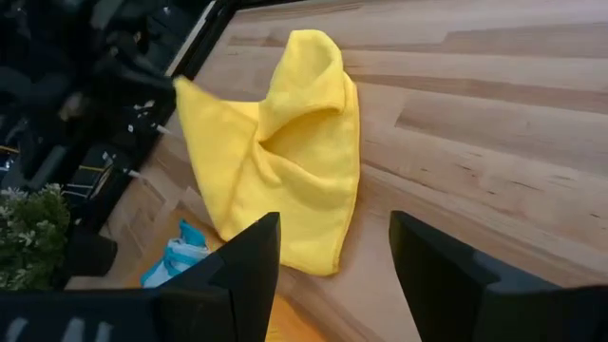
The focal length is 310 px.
Query: Measure how far the yellow towel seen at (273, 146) is from the gripper's fingertips.
[1] 30 centimetres
[2] 48 centimetres
[3] 75 centimetres
Result: 1
